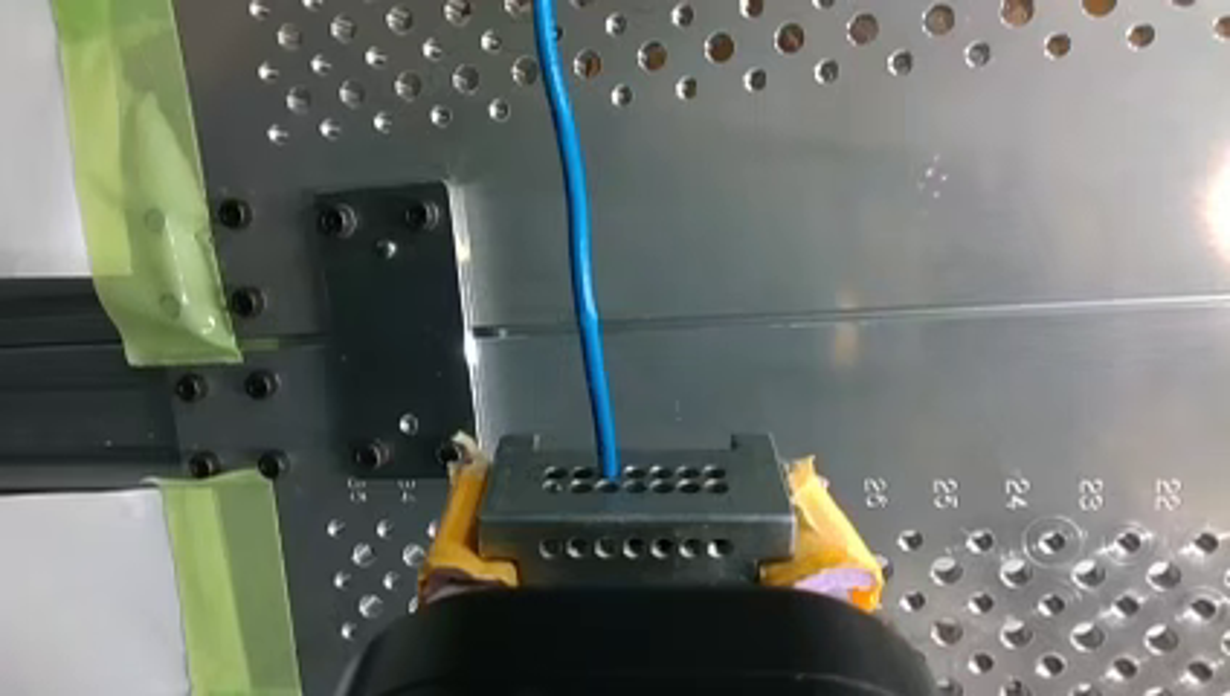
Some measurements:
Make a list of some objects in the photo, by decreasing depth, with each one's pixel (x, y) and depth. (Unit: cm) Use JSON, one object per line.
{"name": "green tape strip", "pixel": [224, 529], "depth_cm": 33.4}
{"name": "black screw", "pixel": [201, 465], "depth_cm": 33.0}
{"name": "black screw", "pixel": [190, 387], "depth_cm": 32.4}
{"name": "black screw", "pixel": [274, 462], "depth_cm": 32.1}
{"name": "black screw", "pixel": [259, 384], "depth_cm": 31.6}
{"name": "black screw", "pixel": [250, 303], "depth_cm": 30.9}
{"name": "green tape strip", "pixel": [137, 169], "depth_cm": 30.8}
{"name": "black screw", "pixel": [233, 213], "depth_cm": 30.5}
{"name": "black screw", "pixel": [375, 453], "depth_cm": 30.1}
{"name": "black screw", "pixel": [448, 453], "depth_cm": 29.9}
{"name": "black screw", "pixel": [337, 218], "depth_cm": 29.1}
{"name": "black metal plate", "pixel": [390, 262], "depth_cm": 29.0}
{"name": "black screw", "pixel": [422, 216], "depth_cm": 28.3}

